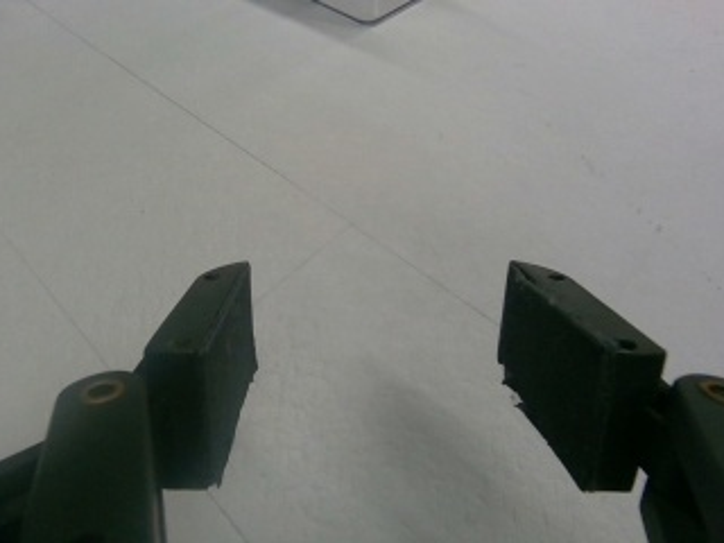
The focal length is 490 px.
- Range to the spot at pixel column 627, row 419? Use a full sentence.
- The spot at pixel column 627, row 419 sits 7.1 cm from the camera.
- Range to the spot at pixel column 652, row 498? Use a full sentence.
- The depth of the spot at pixel column 652, row 498 is 6.8 cm.
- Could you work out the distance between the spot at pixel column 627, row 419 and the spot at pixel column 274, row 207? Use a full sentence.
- Taking depth into account, the spot at pixel column 627, row 419 and the spot at pixel column 274, row 207 are 14.3 cm apart.
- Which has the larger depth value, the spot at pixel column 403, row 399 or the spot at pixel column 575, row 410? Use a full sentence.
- Depth comparison of the spot at pixel column 403, row 399 and the spot at pixel column 575, row 410: the farther is the spot at pixel column 403, row 399.
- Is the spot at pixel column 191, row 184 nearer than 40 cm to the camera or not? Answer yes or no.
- yes
